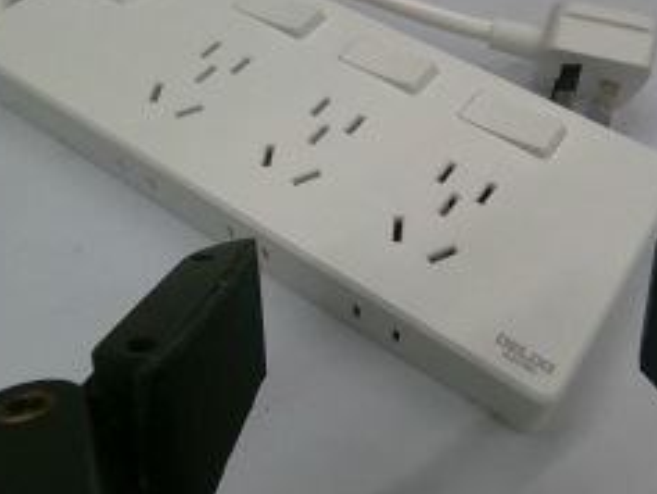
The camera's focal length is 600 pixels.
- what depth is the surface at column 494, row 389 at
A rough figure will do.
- The depth is 14 centimeters.
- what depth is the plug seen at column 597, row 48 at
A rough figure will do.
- The depth is 18 centimeters.
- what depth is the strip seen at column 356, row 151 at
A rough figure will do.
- The depth is 17 centimeters.
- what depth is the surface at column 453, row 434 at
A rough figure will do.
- The depth is 15 centimeters.
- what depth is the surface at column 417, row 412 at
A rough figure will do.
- The depth is 16 centimeters.
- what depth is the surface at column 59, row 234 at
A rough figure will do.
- The depth is 20 centimeters.
